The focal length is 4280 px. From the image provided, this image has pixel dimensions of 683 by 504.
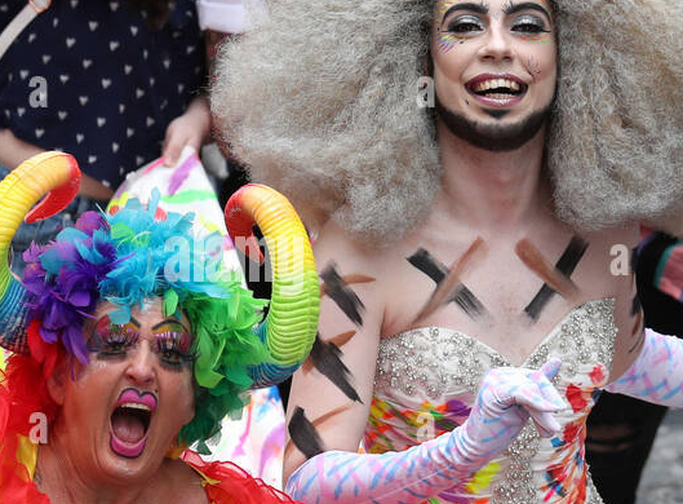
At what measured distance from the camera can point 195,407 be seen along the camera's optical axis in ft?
20.8

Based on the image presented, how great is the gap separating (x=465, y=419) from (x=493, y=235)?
43 cm

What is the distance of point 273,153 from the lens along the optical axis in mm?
7554

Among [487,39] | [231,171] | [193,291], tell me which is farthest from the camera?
[231,171]

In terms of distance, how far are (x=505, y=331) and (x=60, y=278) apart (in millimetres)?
1605

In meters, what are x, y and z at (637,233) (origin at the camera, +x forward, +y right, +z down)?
(7.88, 0.54, -0.03)

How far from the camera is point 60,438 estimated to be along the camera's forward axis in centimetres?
631

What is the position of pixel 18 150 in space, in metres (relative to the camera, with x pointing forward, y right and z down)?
(9.17, -0.69, -0.22)

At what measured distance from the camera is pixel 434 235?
755 centimetres

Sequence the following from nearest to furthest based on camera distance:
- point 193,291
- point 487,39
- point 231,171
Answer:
point 193,291 < point 487,39 < point 231,171

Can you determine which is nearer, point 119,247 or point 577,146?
point 119,247

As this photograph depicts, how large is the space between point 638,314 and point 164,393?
2032 millimetres

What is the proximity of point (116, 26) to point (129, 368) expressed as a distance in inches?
123

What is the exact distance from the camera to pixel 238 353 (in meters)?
6.23

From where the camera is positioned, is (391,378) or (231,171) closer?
(391,378)

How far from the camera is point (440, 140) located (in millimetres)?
7621

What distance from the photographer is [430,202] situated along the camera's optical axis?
748cm

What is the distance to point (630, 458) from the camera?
9975 mm

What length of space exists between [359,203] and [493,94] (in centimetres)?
30

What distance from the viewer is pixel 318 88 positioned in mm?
7546

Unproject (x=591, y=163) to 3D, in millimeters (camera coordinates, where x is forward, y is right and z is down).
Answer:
(7497, 438, -154)

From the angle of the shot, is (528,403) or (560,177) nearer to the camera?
(528,403)

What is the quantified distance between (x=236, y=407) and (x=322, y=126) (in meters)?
1.23
